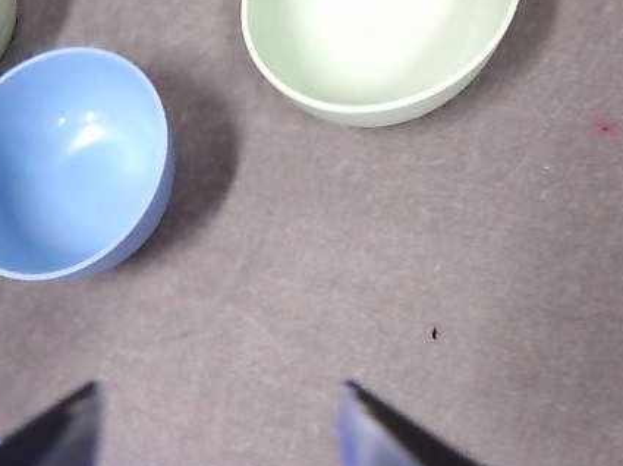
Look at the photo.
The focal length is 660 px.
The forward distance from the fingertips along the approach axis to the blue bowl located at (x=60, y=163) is twelve inches.
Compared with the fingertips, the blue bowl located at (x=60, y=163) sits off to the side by four inches left.
